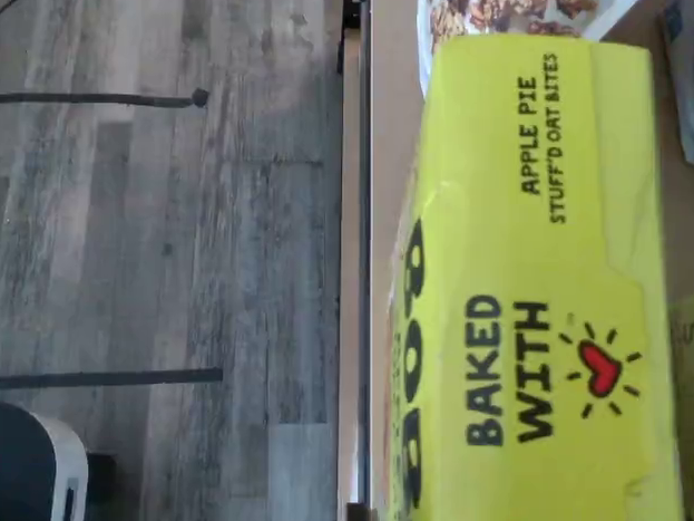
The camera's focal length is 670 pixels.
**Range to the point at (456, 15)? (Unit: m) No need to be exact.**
Around 0.28 m.

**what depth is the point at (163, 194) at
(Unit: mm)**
The camera is 1088 mm from the point at (163, 194).

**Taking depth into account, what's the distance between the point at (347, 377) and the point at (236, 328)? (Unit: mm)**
About 199 mm.

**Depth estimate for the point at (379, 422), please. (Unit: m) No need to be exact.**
I'd say 0.27 m.

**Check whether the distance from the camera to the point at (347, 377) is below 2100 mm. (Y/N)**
Y

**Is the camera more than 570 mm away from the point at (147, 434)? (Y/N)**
Y

